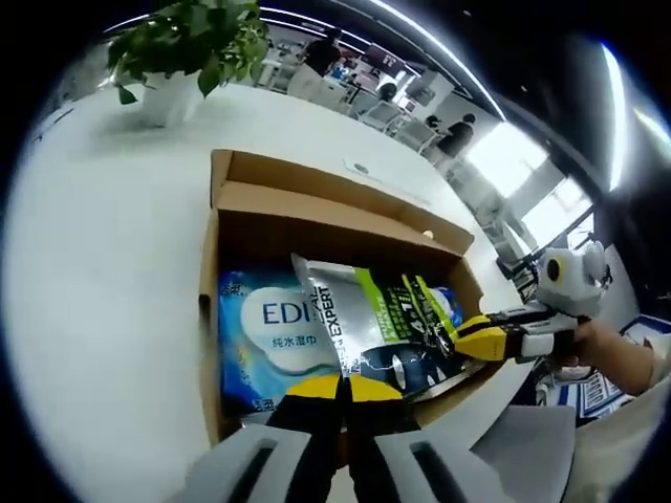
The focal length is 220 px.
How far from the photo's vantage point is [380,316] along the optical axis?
16.1cm

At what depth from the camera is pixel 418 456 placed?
48 mm

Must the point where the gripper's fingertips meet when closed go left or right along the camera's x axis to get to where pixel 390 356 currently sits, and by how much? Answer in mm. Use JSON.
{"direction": "right", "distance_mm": 33}

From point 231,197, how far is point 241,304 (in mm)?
86

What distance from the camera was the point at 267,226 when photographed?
146 mm

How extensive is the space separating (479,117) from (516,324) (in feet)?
19.355

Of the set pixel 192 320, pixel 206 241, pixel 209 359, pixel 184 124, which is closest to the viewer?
pixel 209 359

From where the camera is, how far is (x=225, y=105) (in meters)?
0.404

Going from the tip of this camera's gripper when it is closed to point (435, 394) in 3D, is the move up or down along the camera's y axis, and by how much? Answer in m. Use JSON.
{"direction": "down", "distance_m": 0.046}

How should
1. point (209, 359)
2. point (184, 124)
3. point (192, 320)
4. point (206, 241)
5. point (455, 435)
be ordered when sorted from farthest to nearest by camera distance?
1. point (184, 124)
2. point (455, 435)
3. point (192, 320)
4. point (206, 241)
5. point (209, 359)

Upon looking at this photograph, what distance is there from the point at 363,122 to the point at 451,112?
394.2 centimetres

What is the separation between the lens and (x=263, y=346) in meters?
0.142

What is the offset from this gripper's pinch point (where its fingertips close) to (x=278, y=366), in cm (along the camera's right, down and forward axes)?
(-4.5, 1.4, 1.5)

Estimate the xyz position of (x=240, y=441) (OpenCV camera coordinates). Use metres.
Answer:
(-0.033, 0.052, 0.047)

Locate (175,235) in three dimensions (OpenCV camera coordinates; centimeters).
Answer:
(-18.2, -4.0, 18.1)

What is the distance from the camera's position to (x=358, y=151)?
57.4cm

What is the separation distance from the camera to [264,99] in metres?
0.547

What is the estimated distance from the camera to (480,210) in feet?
12.897

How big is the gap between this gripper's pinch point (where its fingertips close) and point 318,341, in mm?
42

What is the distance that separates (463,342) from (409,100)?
383.2 centimetres

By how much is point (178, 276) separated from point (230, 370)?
11.4 centimetres

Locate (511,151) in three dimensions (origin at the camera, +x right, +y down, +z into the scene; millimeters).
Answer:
(3522, -2605, 3188)

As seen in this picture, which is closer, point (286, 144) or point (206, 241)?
point (206, 241)

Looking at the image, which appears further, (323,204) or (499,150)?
(499,150)

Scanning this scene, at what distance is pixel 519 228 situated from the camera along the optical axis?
3280 mm

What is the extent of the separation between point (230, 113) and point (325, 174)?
0.376m

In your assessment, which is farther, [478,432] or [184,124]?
[184,124]
